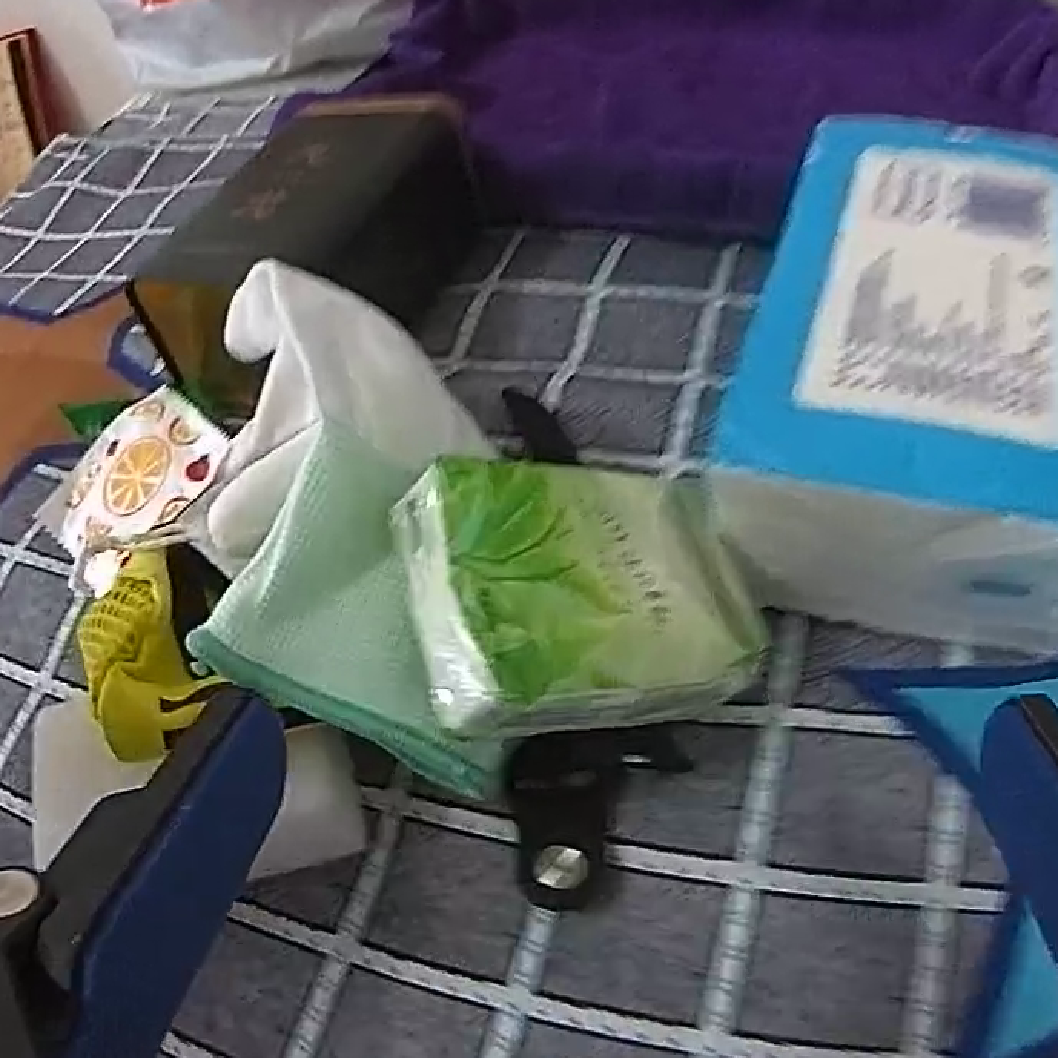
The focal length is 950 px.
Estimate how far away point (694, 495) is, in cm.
24.7
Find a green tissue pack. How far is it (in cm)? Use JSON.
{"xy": [567, 599], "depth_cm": 18.5}
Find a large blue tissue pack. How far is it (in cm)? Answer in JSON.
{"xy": [908, 467], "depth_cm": 19.7}
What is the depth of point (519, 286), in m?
0.347
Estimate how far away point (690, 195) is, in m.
0.338
